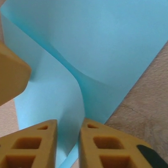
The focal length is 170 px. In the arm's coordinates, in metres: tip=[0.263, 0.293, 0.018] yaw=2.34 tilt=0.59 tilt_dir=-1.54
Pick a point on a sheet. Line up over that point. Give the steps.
Sheet: pixel (114, 22)
Where the gripper would land: (68, 125)
Offset right in the image ≈ 0.024 m
Offset up in the image ≈ 0.058 m
Image right, in the arm's axes = (cos(yaw), sin(yaw)) = (cos(2.34), sin(2.34)) = (-0.696, 0.718)
Image up, in the arm's axes = (-sin(yaw), cos(yaw)) = (-0.718, -0.696)
Move = offset right · image right + offset up · image up = 0.024 · (-0.696, 0.718) + 0.058 · (-0.718, -0.696) = (-0.058, -0.023) m
Goal = tip + move = (0.263, 0.293) + (-0.058, -0.023) = (0.205, 0.270) m
Distance to move = √((-0.058)² + (-0.023)²) = 0.062 m
Lined up to begin with (within 0.02 m)? 0.062 ≥ 0.02, so no
